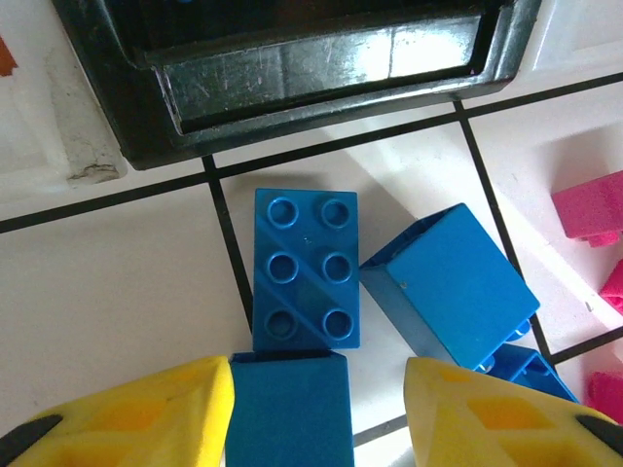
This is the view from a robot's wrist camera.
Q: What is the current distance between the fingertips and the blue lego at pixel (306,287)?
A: 27 millimetres
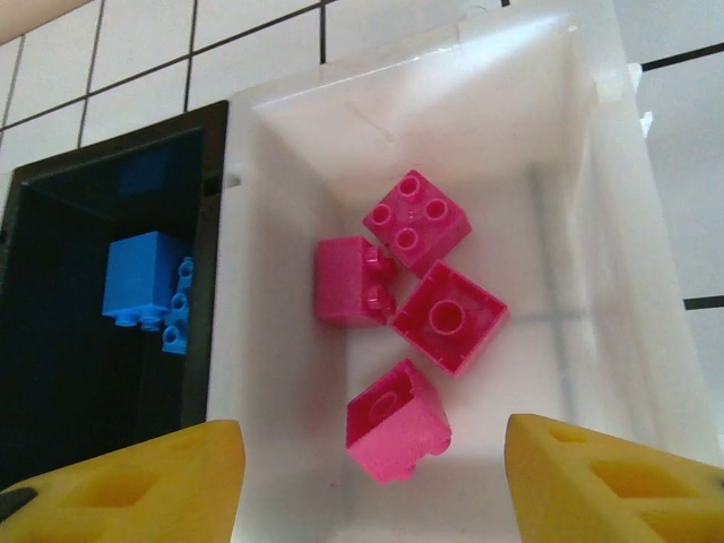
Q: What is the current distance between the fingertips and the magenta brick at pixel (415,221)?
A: 107 millimetres
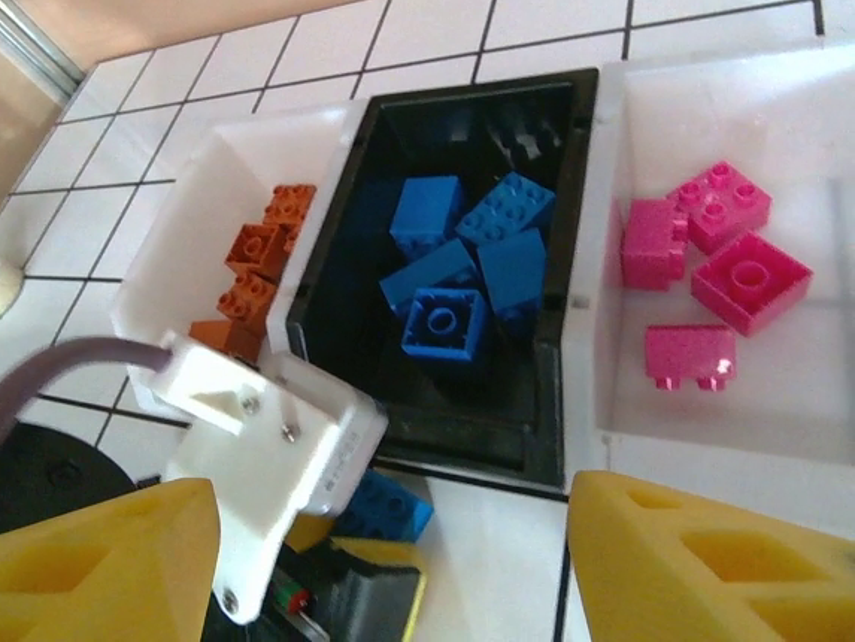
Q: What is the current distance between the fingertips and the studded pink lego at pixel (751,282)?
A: 225 millimetres
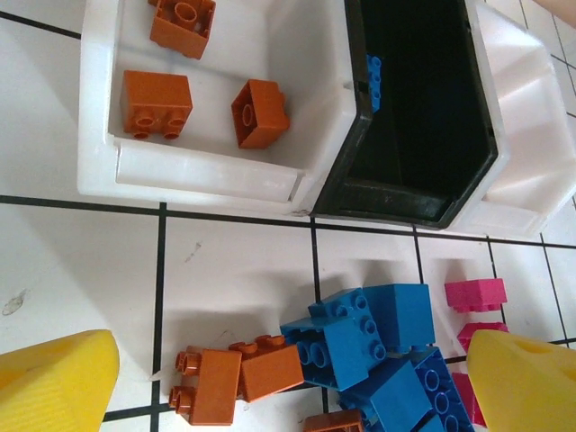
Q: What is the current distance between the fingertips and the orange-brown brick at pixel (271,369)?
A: 90 millimetres
